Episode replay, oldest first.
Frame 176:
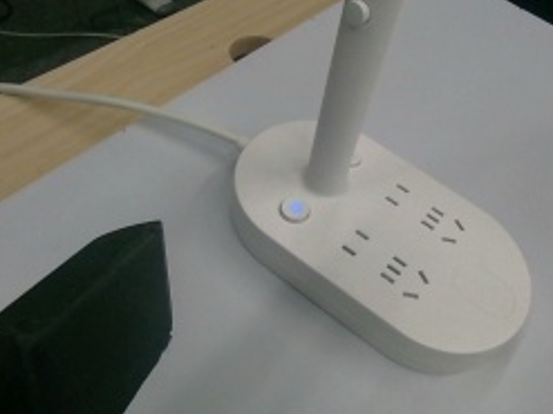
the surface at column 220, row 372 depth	237 millimeters
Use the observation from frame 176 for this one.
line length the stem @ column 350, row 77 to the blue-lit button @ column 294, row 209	80 millimeters
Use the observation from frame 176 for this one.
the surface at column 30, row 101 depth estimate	360 millimeters
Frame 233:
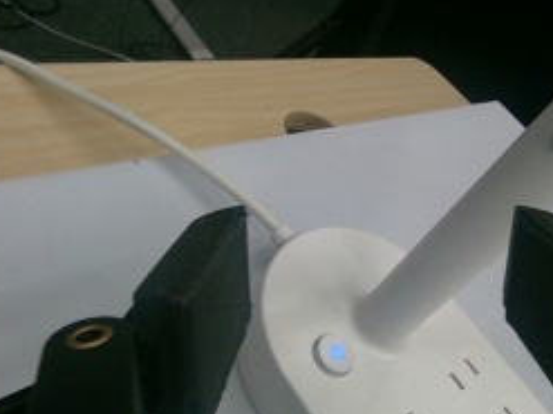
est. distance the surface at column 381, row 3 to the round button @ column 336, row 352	1244 millimeters
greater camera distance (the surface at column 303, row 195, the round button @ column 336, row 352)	The surface at column 303, row 195
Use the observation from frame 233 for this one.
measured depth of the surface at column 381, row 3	1243 millimeters
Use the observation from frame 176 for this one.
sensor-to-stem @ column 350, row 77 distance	205 millimeters
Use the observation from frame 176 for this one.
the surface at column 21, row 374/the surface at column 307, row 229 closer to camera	The surface at column 21, row 374
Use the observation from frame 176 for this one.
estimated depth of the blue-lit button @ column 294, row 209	257 millimeters
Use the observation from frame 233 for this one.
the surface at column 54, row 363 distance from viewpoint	65 millimeters
